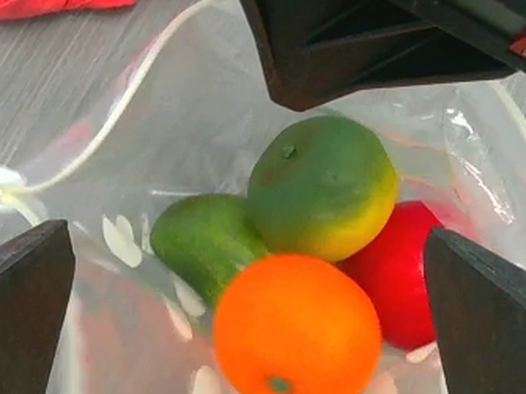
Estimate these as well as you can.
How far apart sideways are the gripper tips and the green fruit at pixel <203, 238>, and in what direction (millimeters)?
25 mm left
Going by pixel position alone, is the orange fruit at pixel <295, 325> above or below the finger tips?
below
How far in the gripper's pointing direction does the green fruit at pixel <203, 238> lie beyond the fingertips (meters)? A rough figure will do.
0.09 m
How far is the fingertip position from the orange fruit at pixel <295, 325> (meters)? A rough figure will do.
0.12 m
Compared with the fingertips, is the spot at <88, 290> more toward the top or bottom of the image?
bottom
